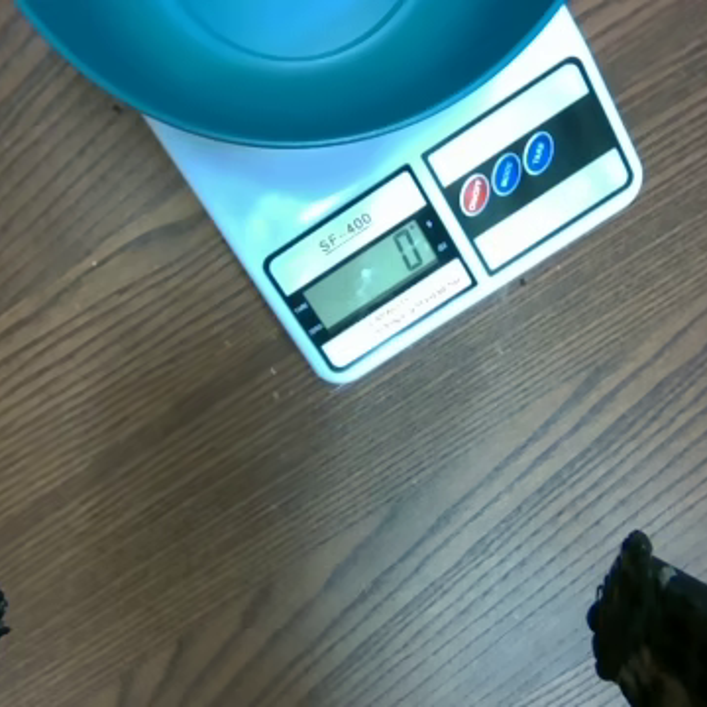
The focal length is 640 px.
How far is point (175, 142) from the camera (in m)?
0.238
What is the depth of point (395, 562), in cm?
29.4
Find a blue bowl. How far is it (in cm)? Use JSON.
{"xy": [258, 71], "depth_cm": 23.3}
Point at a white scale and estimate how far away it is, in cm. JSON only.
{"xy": [383, 226], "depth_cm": 24.8}
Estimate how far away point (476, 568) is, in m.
0.296
